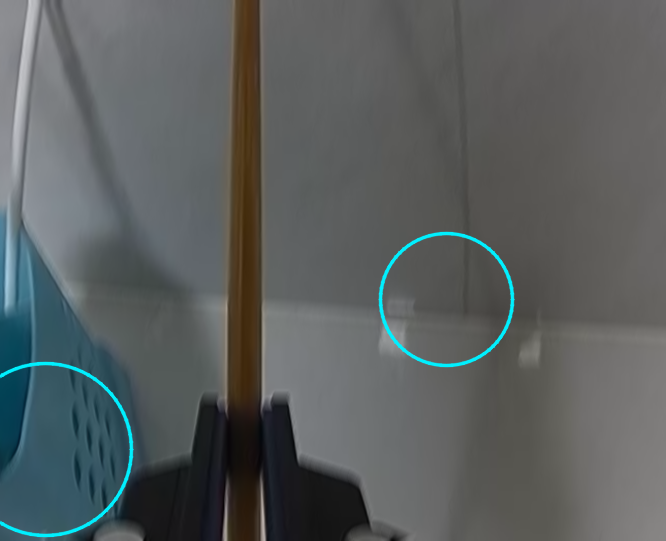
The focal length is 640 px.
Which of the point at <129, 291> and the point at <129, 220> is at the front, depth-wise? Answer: point at <129, 220>
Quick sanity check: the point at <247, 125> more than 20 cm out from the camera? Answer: nope
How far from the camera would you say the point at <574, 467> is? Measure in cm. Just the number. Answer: 29.5
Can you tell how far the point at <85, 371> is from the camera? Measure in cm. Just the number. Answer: 29.6
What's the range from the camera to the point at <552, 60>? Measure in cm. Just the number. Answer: 22.7
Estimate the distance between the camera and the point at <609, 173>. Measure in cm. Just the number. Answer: 26.0
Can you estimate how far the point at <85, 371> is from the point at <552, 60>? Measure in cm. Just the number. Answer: 25.6
